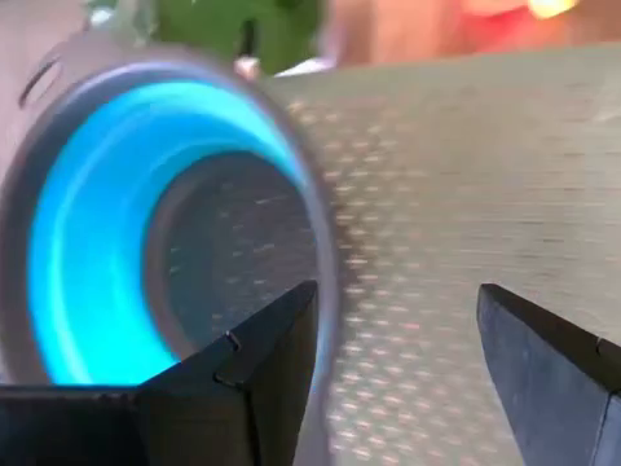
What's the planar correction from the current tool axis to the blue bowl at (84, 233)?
0.166 metres to the left, 0.023 metres down
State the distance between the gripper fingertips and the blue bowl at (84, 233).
0.209 metres
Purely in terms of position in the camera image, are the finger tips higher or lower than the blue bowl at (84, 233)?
lower
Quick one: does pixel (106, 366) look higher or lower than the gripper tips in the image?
lower
